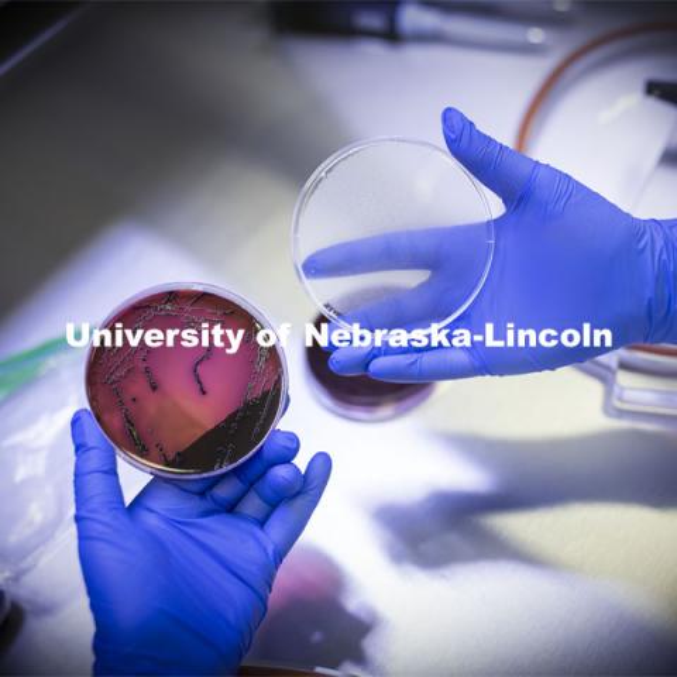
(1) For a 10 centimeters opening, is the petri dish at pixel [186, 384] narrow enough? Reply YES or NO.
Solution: YES
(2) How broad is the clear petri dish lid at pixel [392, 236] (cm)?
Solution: Probably around 9.1 centimeters.
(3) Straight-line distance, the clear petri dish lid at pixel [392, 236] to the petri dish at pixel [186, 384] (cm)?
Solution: Somewhere around 12.3 centimeters.
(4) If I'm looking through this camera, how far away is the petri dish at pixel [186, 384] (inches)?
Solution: The camera is 20.4 inches from the petri dish at pixel [186, 384].
